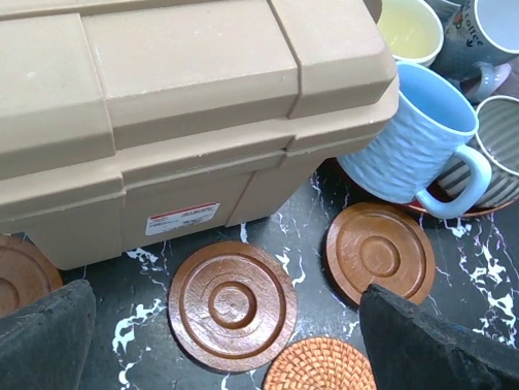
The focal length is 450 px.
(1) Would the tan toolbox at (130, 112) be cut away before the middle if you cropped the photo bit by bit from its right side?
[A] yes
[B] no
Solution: B
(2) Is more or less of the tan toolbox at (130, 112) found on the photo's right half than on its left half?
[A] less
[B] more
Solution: A
